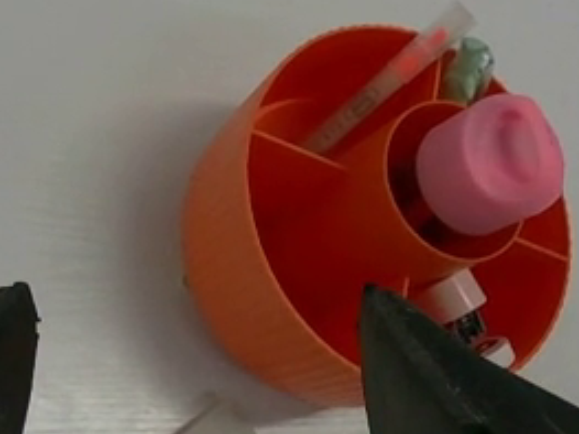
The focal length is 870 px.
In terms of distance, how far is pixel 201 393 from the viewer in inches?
14.64

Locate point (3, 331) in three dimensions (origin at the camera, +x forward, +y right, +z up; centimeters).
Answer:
(13.0, -4.4, -1.8)

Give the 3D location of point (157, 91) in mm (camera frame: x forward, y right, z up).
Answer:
(405, -63, 60)

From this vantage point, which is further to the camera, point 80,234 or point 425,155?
point 80,234

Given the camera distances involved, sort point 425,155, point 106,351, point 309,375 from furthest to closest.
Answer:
point 106,351 → point 309,375 → point 425,155

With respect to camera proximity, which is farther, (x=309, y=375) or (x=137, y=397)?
(x=137, y=397)

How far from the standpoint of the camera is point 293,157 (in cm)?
31.6

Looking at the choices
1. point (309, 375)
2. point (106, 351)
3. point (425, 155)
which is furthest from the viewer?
point (106, 351)

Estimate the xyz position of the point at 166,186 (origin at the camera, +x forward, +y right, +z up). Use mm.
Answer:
(394, -57, 14)

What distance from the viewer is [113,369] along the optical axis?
1.175 ft

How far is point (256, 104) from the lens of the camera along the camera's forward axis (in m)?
0.320

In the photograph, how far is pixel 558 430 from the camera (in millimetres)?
86

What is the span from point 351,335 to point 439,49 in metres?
0.121

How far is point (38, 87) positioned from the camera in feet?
1.245

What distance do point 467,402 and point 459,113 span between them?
0.686ft

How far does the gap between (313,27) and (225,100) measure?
0.072 meters

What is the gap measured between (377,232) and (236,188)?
0.053 meters

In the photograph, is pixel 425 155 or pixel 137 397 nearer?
pixel 425 155

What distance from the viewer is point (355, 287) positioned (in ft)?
1.106

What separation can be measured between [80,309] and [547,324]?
0.625 ft

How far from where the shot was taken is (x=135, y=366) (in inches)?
14.27

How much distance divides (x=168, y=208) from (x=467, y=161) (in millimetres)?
157

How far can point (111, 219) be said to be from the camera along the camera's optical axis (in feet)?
1.236
